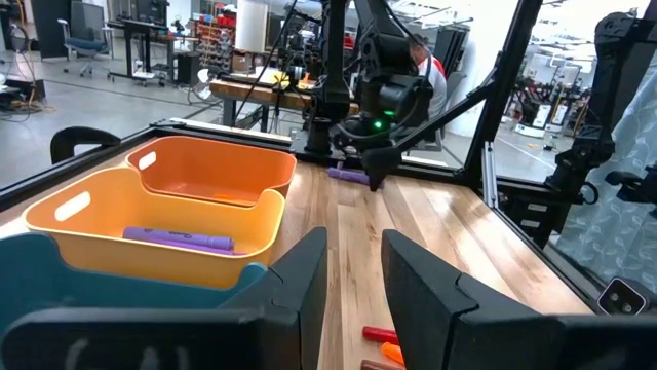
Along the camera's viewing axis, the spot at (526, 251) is 533 millimeters out.
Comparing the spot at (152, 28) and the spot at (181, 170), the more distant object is the spot at (152, 28).
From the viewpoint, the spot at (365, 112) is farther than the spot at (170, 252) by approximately 294 millimeters.
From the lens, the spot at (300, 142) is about 790 millimeters away.
